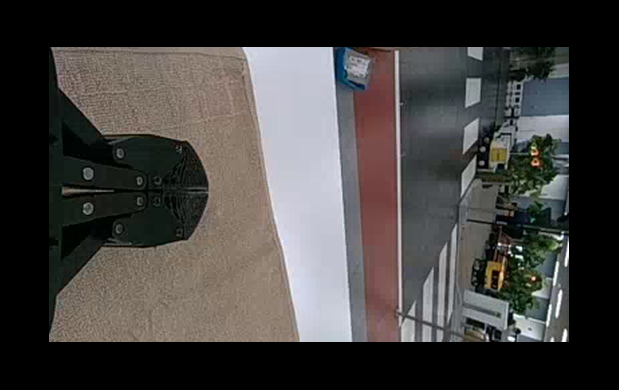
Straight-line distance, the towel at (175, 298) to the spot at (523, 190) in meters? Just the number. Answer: 9.19
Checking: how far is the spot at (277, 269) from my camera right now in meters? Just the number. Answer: 0.38
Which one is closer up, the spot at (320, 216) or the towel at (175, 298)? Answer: towel at (175, 298)
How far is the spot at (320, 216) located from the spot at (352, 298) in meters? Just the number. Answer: 2.16
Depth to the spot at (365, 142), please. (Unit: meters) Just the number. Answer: 2.34
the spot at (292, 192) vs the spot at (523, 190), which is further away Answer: spot at (523, 190)
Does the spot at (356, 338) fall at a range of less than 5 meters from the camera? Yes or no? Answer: Yes.
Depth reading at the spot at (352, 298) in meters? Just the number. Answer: 2.41
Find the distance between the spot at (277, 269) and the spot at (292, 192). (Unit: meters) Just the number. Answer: 0.10
